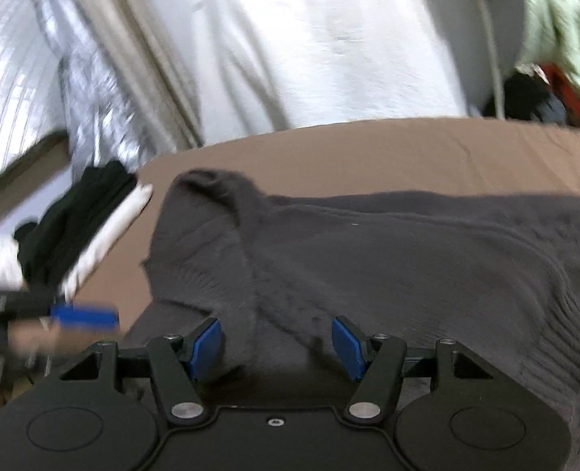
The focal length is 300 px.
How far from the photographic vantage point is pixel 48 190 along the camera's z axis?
3.426ft

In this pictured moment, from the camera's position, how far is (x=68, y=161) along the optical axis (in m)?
1.122

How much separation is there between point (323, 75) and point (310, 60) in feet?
0.184

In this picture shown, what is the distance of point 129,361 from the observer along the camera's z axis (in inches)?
3.19

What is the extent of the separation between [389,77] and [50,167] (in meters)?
1.392

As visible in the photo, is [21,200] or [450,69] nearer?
[450,69]

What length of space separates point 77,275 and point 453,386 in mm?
560

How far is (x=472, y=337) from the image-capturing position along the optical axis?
156 millimetres

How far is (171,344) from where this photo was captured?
9.0 cm

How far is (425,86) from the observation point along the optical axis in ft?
2.260

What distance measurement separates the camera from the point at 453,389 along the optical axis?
6.0cm

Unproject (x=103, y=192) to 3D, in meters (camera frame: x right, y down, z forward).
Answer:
(-0.365, -0.092, 0.515)

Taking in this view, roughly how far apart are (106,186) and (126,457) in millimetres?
605

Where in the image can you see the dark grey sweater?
[400, 258]

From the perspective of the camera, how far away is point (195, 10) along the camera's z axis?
0.856 metres

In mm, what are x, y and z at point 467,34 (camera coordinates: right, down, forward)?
(539, -616, 644)

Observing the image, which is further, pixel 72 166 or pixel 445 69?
pixel 72 166

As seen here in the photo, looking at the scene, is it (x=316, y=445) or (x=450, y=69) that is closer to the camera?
(x=316, y=445)
